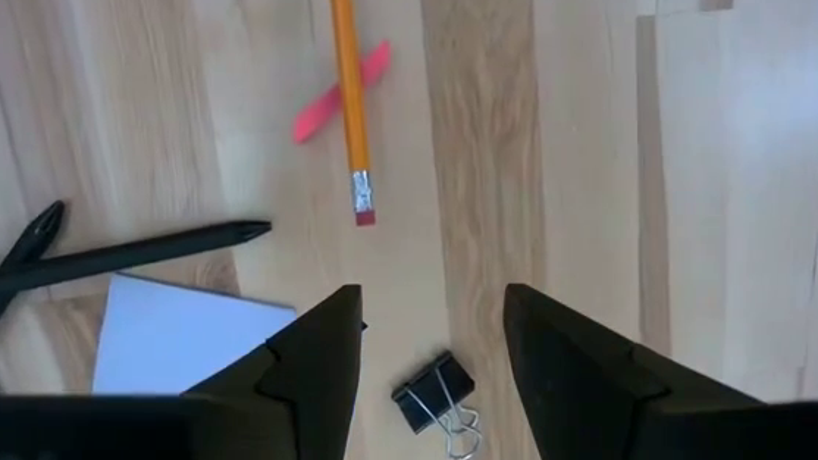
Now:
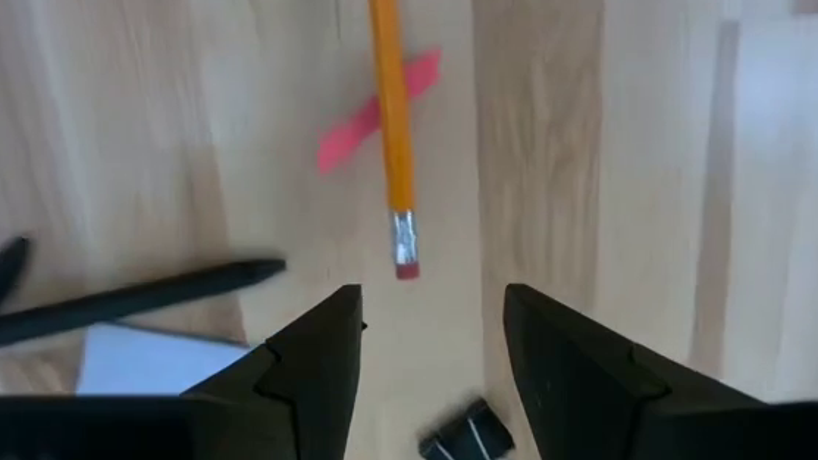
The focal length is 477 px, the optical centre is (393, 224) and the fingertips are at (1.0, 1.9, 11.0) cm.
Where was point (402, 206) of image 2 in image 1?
[359, 167]
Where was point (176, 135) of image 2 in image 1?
[184, 121]
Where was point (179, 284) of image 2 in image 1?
[185, 239]
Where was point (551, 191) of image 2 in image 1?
[498, 162]
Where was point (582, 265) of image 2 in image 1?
[531, 228]
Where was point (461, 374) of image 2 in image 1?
[429, 328]
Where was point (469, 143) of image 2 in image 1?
[423, 121]
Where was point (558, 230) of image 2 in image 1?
[507, 195]
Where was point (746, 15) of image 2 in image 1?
[660, 11]
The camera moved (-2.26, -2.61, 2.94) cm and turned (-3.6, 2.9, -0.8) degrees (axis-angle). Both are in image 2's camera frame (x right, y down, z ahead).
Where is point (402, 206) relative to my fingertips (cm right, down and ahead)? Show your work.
Match in image 1: (359, 167)
Lens distortion: small
Without the rotation = (359, 167) rotated by (3.6, -2.9, 0.8) degrees = (335, 135)
Parallax in y = 135 - 206 = -71 px
Pixels from centre = 135 - 224 = -89 px
Depth = (focal length * move down - pixels from centre * move ahead) / parallax = (477 * (-2.61) - (-89) * 2.94) / (-71) = (-1244.97 - (-261.66)) / (-71) = -983.31 / (-71) = 13.8 cm
Right of the camera = (x - centre x) * depth / focal length = (402 - 393) * 13.8 / 477 = 0.3 cm
Down from the camera = (y - centre y) * depth / focal length = (206 - 224) * 13.8 / 477 = -0.5 cm
From the fingertips = (right, down, depth) - fingertips = (0.3, -0.5, 13.8) - (1.0, 1.9, 11.0) = (-0.7, -2.4, 2.8) cm
Is that point where the fingertips would close? no
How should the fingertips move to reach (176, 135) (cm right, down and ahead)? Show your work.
Match in image 1: (184, 121)
Lens distortion: small
Without the rotation = (184, 121) rotated by (3.6, -2.9, 0.8) degrees = (153, 83)
Parallax in y = 83 - 135 = -52 px
Pixels from centre = 83 - 224 = -141 px
Depth = (focal length * move down - pixels from centre * move ahead) / parallax = (477 * (-2.61) - (-141) * 2.94) / (-52) = (-1244.97 - (-414.54)) / (-52) = -830.43 / (-52) = 16.0 cm
Right of the camera = (x - centre x) * depth / focal length = (176 - 393) * 16.0 / 477 = -7.3 cm
Down from the camera = (y - centre y) * depth / focal length = (135 - 224) * 16.0 / 477 = -3.0 cm
From the fingertips = (right, down, depth) - fingertips = (-7.3, -3.0, 16.0) - (1.0, 1.9, 11.0) = (-8.3, -4.9, 5.0) cm
Is that point where the fingertips would close? no
